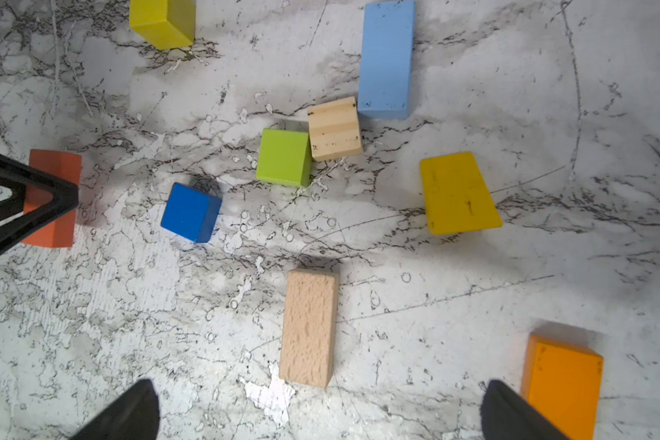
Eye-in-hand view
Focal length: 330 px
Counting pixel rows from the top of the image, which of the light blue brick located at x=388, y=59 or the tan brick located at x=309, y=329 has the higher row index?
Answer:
the tan brick
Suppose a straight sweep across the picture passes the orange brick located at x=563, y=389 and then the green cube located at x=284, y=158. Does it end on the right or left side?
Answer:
left
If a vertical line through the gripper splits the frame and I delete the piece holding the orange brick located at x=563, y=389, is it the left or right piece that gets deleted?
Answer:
right
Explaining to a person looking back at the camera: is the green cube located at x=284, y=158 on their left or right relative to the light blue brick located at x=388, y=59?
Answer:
right
